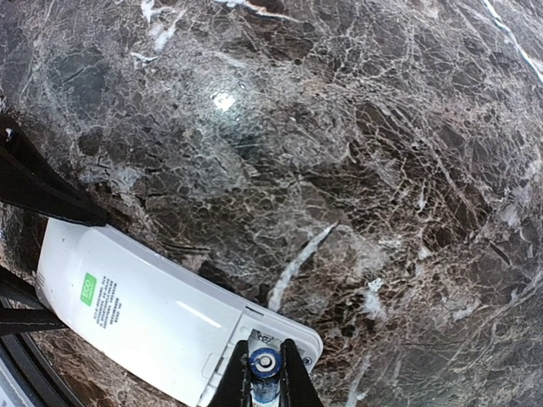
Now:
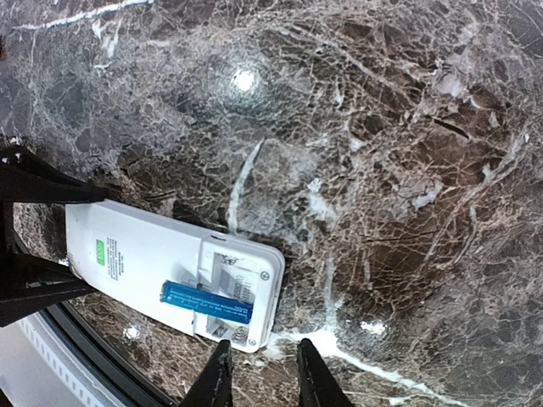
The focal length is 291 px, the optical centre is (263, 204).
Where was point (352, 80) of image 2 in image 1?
[437, 188]
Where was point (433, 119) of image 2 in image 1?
[490, 243]
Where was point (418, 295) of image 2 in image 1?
[432, 393]
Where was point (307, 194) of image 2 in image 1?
[365, 292]
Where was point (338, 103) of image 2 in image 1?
[419, 208]
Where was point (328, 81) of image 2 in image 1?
[416, 182]
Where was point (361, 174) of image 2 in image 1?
[420, 282]
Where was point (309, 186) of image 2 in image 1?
[370, 284]
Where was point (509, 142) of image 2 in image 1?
[535, 272]
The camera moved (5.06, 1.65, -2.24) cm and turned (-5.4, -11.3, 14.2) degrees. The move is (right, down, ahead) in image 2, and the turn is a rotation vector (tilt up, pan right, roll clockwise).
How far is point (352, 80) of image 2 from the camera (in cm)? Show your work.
Match in image 1: (437, 188)
Lens distortion: too large to triangulate
Depth by eye ≈ 11.3 cm
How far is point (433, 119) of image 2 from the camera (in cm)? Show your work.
Match in image 1: (490, 243)
Lens distortion: too large to triangulate
Depth by eye ≈ 10.4 cm
